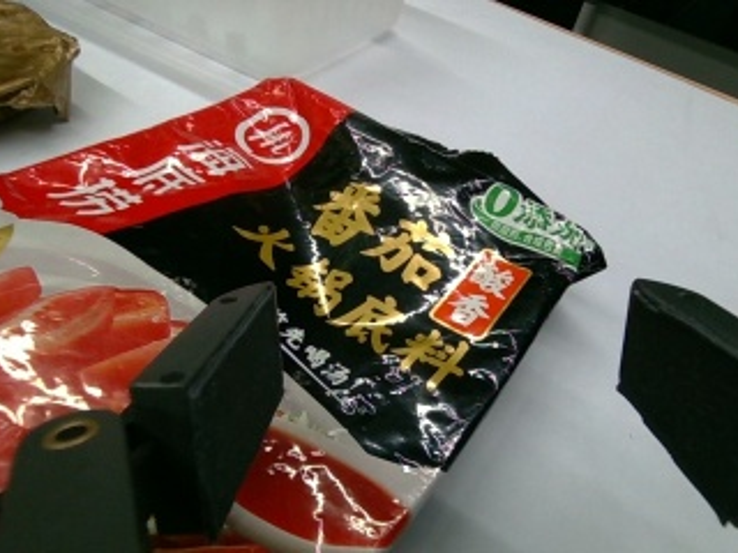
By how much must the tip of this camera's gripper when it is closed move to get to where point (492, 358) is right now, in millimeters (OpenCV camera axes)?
(14, 14, 15)

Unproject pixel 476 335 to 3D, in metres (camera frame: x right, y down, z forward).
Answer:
(0.029, 0.016, 0.131)

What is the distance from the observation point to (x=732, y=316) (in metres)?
0.076

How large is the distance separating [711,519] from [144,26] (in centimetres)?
33.5

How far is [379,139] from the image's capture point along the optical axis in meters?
0.179

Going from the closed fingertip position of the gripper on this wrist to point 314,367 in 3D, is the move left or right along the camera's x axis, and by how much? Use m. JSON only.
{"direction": "left", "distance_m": 0.031}

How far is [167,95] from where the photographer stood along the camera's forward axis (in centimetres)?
24.2

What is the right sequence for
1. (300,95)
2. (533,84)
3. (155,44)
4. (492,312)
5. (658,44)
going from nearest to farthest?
(492,312)
(300,95)
(155,44)
(533,84)
(658,44)

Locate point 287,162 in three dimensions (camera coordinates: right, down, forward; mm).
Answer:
(-28, -39, 175)

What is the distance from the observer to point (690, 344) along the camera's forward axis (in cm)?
7.4

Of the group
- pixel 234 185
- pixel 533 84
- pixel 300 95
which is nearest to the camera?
pixel 234 185

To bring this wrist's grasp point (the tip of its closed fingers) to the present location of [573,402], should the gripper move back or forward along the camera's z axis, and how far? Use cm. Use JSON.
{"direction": "forward", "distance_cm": 4.2}

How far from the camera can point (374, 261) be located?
0.145m

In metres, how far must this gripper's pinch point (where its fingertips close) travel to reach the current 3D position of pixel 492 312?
0.029

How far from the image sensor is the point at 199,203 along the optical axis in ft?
0.497

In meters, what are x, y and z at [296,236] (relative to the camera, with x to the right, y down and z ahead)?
(-0.021, -0.012, 0.152)

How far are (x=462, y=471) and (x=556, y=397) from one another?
42mm

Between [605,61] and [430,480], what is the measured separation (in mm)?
361

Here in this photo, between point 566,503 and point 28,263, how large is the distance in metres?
0.145

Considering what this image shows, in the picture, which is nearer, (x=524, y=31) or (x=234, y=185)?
(x=234, y=185)

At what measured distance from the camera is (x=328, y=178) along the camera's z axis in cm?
16.8

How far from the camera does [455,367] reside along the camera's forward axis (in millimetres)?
125

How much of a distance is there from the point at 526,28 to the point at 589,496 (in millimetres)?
356

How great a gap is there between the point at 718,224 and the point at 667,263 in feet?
0.175

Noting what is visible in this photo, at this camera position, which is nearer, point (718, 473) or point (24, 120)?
point (718, 473)

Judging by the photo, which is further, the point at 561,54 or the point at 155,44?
the point at 561,54

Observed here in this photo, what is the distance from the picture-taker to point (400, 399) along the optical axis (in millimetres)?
118
